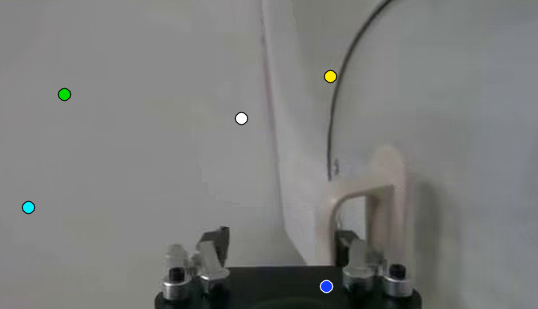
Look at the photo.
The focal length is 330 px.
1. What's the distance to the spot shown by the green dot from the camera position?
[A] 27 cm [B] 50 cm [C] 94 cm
B
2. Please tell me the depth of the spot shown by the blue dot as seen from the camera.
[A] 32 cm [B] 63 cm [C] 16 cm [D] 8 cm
C
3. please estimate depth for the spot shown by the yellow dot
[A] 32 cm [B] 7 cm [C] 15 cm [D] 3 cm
A
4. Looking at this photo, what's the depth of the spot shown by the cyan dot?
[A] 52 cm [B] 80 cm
A
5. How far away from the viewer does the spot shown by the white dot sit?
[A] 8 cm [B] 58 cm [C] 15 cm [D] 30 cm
B
